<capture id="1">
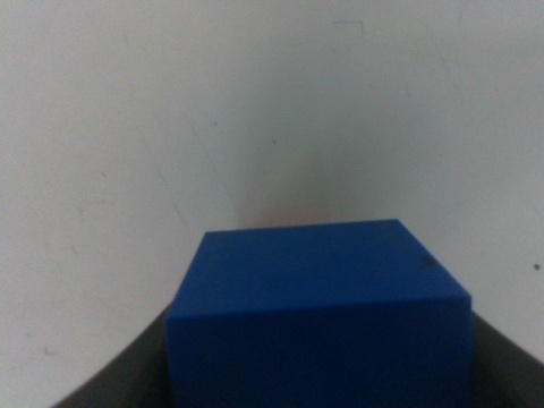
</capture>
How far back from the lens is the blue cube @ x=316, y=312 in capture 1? approximately 11.6 cm
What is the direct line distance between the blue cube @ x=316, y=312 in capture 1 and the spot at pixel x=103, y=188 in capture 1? approximately 16.3 cm
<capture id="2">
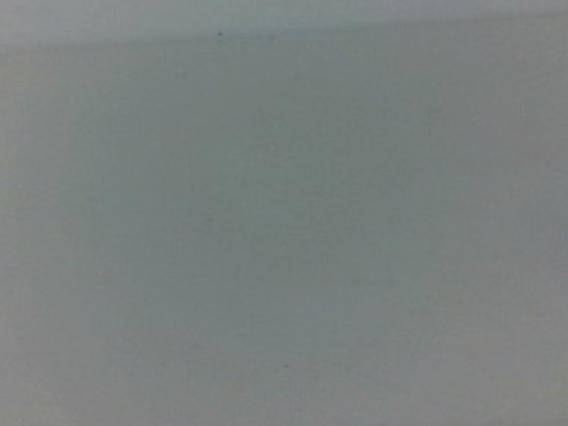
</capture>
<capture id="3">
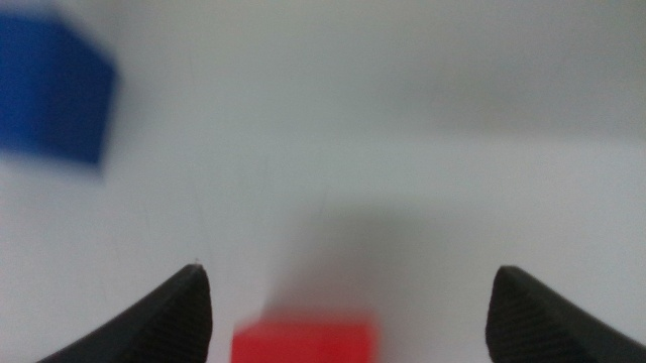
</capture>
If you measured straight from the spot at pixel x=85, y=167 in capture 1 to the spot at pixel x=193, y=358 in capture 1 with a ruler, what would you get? approximately 16.4 cm
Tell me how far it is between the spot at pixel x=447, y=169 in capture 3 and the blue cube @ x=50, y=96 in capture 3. approximately 16.2 cm
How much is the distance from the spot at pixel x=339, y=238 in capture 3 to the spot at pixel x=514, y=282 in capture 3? approximately 10.1 cm
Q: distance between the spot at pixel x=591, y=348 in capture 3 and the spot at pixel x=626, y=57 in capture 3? approximately 18.0 cm
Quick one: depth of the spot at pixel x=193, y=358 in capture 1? approximately 11.0 cm
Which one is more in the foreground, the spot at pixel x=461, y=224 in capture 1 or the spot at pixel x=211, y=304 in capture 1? the spot at pixel x=211, y=304 in capture 1
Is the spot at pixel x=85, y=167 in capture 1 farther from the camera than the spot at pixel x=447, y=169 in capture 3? yes
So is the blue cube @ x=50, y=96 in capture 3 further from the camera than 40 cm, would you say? no
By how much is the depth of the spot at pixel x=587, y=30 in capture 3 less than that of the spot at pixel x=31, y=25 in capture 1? 3.8 cm
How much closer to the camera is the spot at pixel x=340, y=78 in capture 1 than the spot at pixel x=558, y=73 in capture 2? 30.7 cm
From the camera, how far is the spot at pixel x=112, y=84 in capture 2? approximately 58.9 cm
